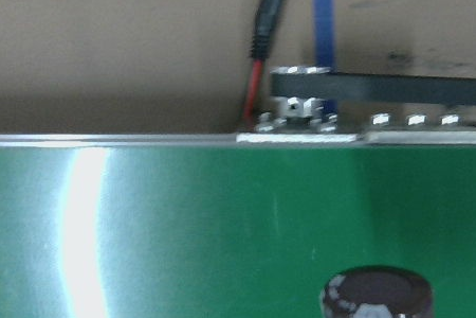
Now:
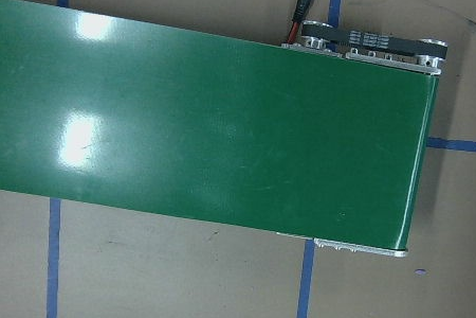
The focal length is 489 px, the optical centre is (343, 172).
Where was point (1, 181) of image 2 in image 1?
out of view
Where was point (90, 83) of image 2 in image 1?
out of view
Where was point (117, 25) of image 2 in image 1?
out of view
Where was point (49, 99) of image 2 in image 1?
out of view
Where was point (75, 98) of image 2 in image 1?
out of view
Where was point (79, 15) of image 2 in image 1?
out of view
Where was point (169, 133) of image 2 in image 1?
out of view
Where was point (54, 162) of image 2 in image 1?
out of view
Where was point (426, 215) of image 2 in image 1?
out of view
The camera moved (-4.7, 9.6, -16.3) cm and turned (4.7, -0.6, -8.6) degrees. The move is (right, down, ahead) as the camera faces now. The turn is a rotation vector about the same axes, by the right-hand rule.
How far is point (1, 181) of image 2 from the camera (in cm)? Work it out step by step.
Same point in image 1: out of view, so can't triangulate
Estimated depth ~ 39.2 cm
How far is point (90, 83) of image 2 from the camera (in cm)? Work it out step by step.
Same point in image 1: out of view, so can't triangulate
Estimated depth ~ 38.5 cm
